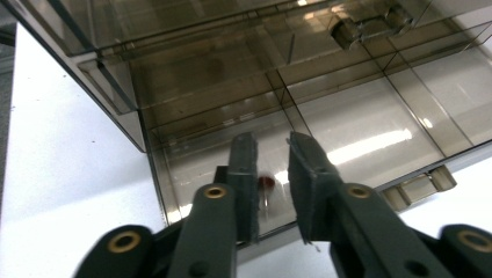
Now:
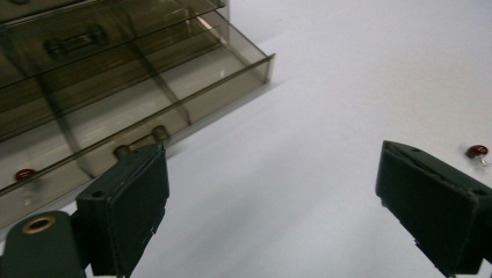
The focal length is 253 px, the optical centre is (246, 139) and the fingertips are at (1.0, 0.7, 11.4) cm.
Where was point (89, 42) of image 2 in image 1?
[385, 26]
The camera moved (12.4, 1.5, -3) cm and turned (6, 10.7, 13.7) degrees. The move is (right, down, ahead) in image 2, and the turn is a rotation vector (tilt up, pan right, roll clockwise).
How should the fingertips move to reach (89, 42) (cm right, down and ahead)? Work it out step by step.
In image 1: (385, 26)
Lens distortion: small
Corrected for the turn = (385, 26) rotated by (-6, -10.7, -13.7) degrees = (301, 42)
Disparity in x = 301 - 89 = 212 px
Pixels from centre = 301 - 246 = 55 px
Depth = (focal length × move right - pixels from centre × move ahead) / disparity = (253 × 12.4 - 55 × (-3)) / 212 = (3137.2 - (-165)) / 212 = 3302.2 / 212 = 15.6 cm
Right of the camera ≈ -9.8 cm
Down from the camera ≈ -6.1 cm
Offset = (right, down, depth) - fingertips = (-9.8, -6.1, 15.6) - (1.0, 0.7, 11.4) = (-10.8, -6.8, 4.2) cm
Between the fingers? no
